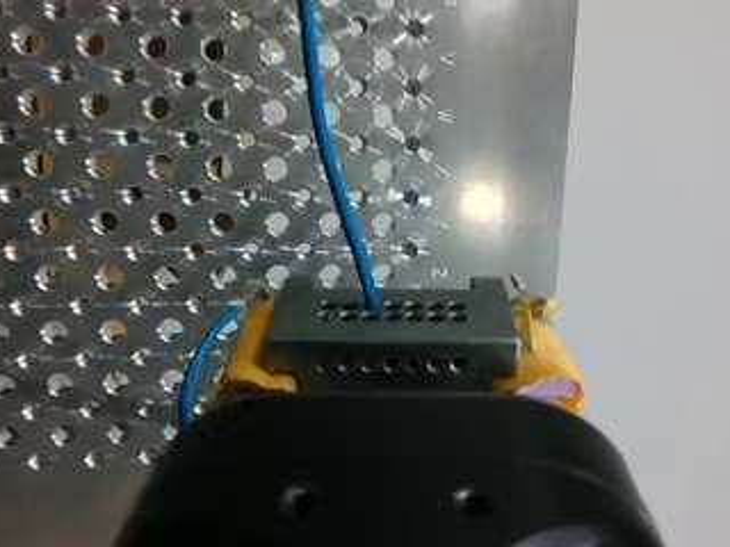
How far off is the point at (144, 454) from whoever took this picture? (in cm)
27.5
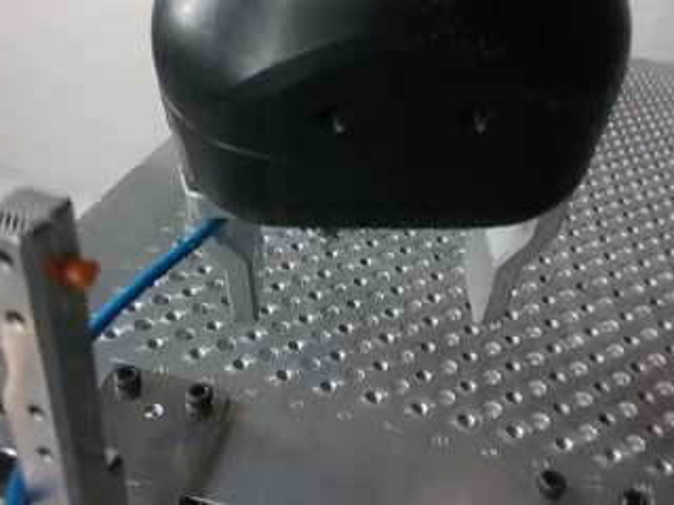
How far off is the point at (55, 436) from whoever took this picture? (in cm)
7.3
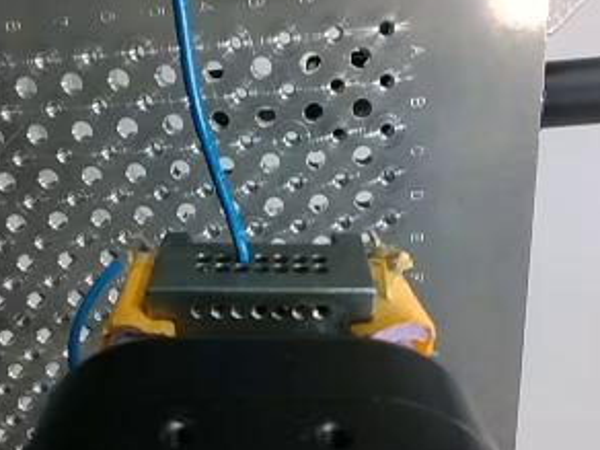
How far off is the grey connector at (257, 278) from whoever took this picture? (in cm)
11.8
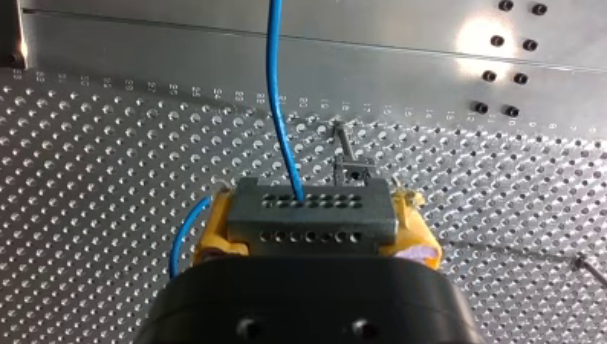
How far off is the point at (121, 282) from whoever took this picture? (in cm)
52.6
